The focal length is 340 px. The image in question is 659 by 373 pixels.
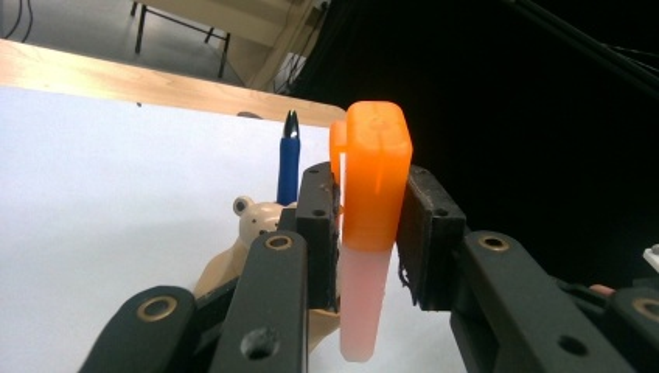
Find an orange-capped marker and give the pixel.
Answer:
(373, 226)

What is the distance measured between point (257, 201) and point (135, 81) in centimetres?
20.8

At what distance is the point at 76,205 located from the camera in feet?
0.707

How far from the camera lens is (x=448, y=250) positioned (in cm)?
7.8

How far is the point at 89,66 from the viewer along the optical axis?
1.150 ft

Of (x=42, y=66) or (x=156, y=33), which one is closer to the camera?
(x=42, y=66)

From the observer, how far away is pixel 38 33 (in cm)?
136.6

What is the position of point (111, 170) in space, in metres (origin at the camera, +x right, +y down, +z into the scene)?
(-0.162, -0.012, 0.250)

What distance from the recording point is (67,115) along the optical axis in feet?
0.861

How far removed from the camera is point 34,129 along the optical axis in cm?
23.9

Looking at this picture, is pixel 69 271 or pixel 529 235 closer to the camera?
pixel 69 271

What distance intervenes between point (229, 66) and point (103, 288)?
6.717ft

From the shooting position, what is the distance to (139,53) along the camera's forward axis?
5.411 ft

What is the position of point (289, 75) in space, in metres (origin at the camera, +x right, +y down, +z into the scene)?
(-0.219, -0.620, 1.877)

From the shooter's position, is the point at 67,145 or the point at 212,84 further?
the point at 212,84

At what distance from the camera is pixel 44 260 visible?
184 mm

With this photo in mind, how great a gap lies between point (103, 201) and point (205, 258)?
7.9 cm

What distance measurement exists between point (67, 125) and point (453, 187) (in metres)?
1.091
